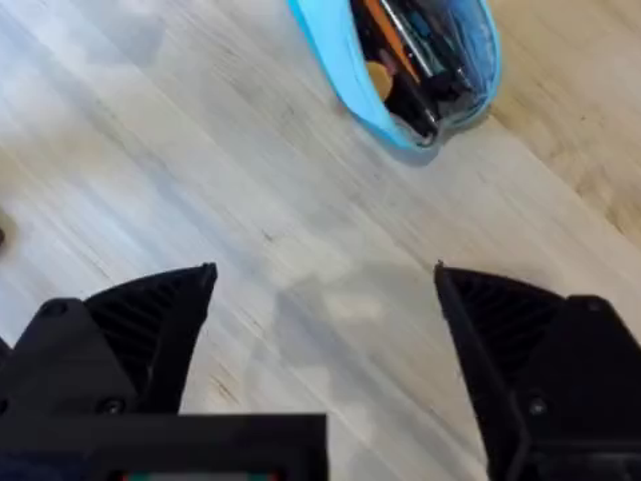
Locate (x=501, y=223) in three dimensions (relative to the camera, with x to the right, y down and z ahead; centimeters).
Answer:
(15.6, -1.4, 42.0)

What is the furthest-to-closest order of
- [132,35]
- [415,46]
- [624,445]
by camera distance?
[132,35] → [415,46] → [624,445]

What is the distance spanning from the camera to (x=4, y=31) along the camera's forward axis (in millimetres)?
456

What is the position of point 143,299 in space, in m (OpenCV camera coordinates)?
(-0.055, 0.018, 0.152)

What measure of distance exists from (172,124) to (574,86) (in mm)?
354

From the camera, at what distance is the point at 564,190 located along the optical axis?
41.7 centimetres

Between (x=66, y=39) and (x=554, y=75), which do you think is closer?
(x=554, y=75)

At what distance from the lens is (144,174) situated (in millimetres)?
444

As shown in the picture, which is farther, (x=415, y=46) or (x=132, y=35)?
(x=132, y=35)

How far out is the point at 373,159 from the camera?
0.43m

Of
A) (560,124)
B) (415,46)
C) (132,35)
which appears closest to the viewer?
(415,46)

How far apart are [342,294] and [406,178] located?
116 mm

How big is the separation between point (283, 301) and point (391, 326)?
97 mm

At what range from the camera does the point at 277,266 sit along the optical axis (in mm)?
434

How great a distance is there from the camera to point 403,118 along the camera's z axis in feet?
1.30

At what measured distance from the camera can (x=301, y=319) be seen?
43.2 centimetres

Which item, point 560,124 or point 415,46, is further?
point 560,124

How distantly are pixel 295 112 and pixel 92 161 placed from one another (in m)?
0.19

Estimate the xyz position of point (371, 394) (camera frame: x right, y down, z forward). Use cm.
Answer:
(4.5, 13.4, 42.7)

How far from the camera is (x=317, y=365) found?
1.414 feet

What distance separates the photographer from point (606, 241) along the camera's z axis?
414mm

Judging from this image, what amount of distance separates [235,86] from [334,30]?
0.12 meters

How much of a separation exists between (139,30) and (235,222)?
199 millimetres
